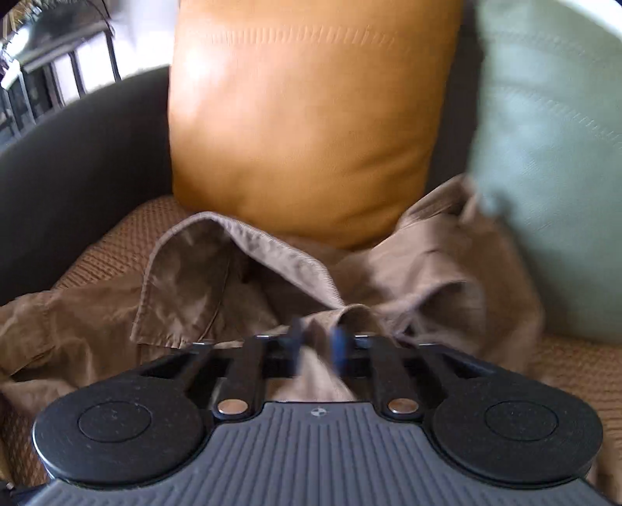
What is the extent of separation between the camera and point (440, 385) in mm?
63

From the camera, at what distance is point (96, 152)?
0.386m

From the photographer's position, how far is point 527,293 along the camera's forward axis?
0.658 feet

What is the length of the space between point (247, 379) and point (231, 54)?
33.3cm

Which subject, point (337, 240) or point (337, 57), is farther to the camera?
point (337, 240)

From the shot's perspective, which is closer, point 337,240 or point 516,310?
point 516,310

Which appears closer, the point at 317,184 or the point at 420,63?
the point at 420,63

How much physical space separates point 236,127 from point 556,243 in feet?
1.204

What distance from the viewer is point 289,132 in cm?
27.5

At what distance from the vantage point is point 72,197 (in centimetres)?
36.1

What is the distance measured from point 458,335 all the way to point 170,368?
17.6 cm

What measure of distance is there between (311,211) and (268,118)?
113 millimetres

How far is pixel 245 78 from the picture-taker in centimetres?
26.6

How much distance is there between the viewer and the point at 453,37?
0.683ft

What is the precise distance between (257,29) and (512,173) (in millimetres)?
295

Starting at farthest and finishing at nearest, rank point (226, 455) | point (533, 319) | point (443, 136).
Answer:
point (443, 136), point (533, 319), point (226, 455)

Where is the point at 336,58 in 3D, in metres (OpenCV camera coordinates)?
(0.016, -0.184, 0.222)

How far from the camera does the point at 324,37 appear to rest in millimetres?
215

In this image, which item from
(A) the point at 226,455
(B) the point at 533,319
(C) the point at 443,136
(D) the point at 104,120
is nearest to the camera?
(A) the point at 226,455

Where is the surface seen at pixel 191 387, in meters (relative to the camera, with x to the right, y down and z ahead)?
(-0.032, 0.033, 0.063)

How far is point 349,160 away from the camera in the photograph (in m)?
0.272

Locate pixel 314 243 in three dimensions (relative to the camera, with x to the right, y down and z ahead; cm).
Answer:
(-0.5, -1.6, 33.4)

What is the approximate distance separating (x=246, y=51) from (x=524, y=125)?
0.289 metres
